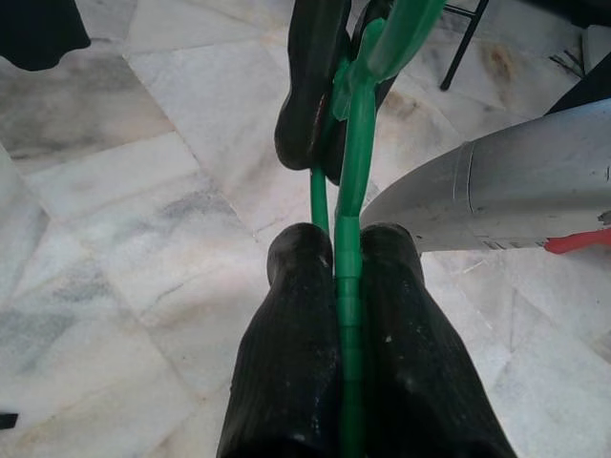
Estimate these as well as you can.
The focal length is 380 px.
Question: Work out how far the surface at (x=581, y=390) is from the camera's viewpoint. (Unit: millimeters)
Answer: 852 millimeters

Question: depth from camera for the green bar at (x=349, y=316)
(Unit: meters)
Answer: 0.068 meters

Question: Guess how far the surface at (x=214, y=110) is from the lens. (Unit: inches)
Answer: 34.5 inches

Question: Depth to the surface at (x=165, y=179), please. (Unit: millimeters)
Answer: 800 millimeters

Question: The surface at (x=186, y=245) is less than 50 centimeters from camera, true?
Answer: No

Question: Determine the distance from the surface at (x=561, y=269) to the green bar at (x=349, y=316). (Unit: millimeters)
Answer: 1067 millimeters

